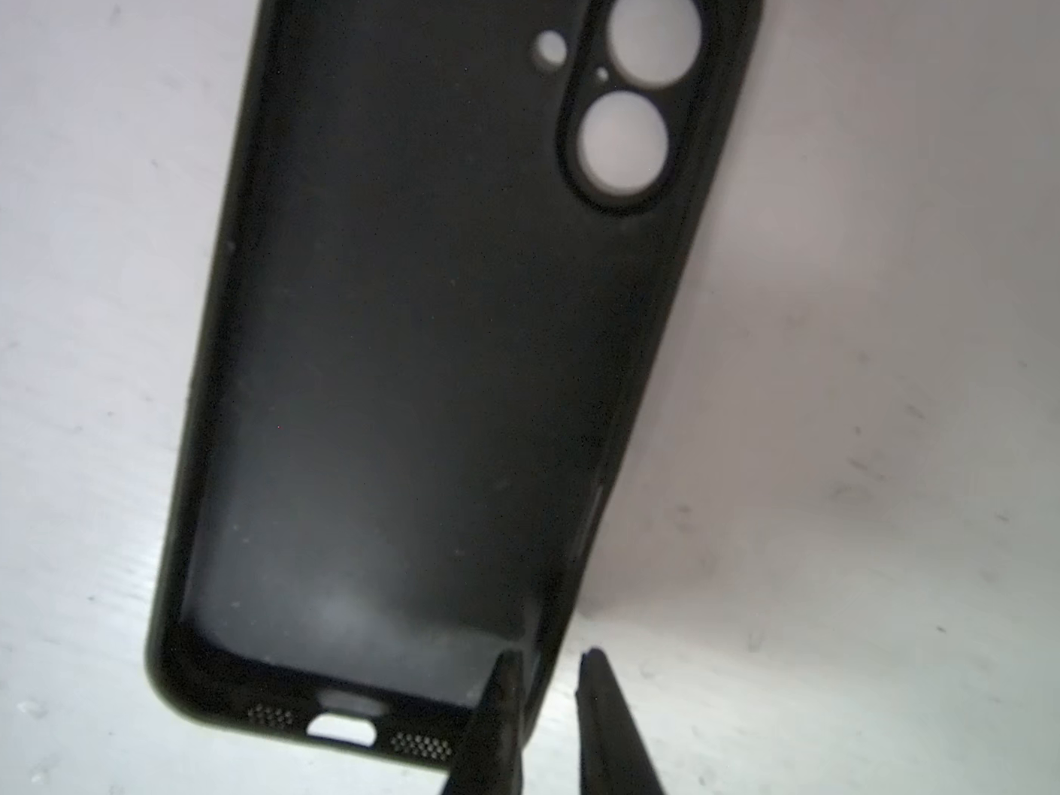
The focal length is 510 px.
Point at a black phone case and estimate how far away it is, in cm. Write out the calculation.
Location: (428, 334)
Edges: (203, 323), (641, 404)
Apparent size = √((641 - 203)² + (404 - 323)²) = 445 px
Real size ≈ 8.2 cm
Depth = focal length × real size / apparent size = 510 × 8.2 / 445 = 9.4 cm
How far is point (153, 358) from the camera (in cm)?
9.2
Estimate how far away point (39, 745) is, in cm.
10.4
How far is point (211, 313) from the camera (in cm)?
9.1
